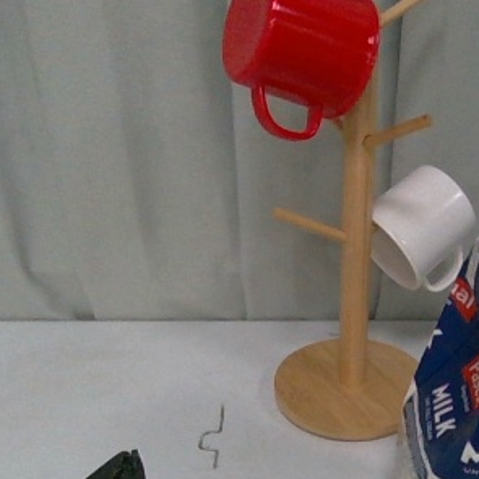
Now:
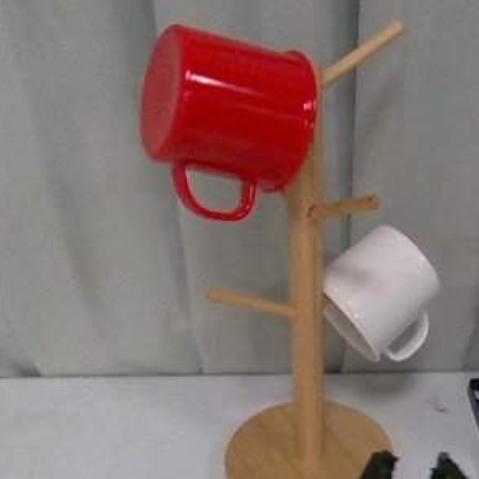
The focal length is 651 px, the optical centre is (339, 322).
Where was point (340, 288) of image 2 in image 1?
[387, 217]
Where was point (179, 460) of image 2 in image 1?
[230, 386]
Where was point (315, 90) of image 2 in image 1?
[377, 26]
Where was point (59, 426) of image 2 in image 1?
[117, 359]
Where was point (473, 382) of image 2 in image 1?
out of view
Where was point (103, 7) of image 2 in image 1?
out of view
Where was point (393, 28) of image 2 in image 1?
out of view
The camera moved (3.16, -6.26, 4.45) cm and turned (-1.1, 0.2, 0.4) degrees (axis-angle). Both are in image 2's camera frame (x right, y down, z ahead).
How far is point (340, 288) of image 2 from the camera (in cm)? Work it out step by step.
Match in image 1: (387, 217)
Lens distortion: small
With the camera's turn undone = (387, 217) rotated by (1.1, -0.2, -0.4) degrees = (384, 204)
Disparity in y = 204 - 288 = -84 px
Pixels from centre = 204 - 322 = -118 px
Depth = (focal length · move down - pixels from centre · move ahead) / disparity = (651 · (-6.26) - (-118) · 4.45) / (-84) = (-4075.26 - (-525.1)) / (-84) = -3550.16 / (-84) = 42.3 cm
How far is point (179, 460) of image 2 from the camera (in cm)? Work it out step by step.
Match in image 1: (230, 386)
Lens distortion: small
With the camera's turn undone = (230, 386) rotated by (1.1, -0.2, -0.4) degrees = (228, 374)
Disparity in y = 374 - 460 = -86 px
Pixels from centre = 374 - 322 = 52 px
Depth = (focal length · move down - pixels from centre · move ahead) / disparity = (651 · (-6.26) - 52 · 4.45) / (-86) = (-4075.26 - 231.4) / (-86) = -4306.66 / (-86) = 50.1 cm
